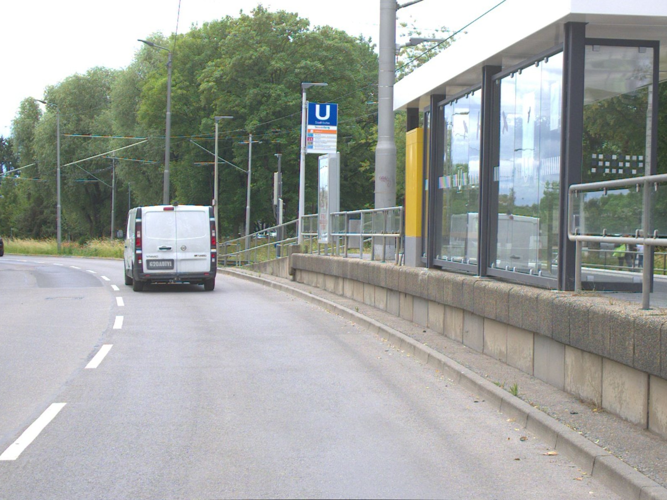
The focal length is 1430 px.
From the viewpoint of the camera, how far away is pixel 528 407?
1122 cm

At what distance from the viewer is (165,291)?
31994mm

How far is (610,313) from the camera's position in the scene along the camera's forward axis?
10307mm

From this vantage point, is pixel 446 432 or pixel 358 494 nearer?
pixel 358 494

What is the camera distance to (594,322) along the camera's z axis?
10622mm

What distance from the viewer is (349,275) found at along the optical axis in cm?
2739

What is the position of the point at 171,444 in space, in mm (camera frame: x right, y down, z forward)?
(-1137, 1356, 10016)

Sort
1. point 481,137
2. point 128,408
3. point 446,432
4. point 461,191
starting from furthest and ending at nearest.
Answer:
point 461,191
point 481,137
point 128,408
point 446,432

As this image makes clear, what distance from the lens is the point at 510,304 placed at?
13945 millimetres

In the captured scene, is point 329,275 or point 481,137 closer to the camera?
point 481,137

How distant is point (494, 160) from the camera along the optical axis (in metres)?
15.8

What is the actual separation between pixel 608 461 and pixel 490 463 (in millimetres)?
887

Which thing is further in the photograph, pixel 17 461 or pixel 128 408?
pixel 128 408

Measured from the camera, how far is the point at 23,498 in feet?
26.6

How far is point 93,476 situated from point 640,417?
369 cm

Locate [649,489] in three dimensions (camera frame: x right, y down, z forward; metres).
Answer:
(1.71, 1.29, 7.75)

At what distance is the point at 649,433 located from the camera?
9.45m

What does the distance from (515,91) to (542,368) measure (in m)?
3.64

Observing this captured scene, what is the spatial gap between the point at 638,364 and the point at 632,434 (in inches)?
18.8

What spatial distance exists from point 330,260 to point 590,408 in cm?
1914

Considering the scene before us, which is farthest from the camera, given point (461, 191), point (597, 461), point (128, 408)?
point (461, 191)

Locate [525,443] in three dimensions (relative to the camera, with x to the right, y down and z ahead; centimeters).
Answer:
(135, 135, 1007)

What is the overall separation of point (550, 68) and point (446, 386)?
3.17 metres
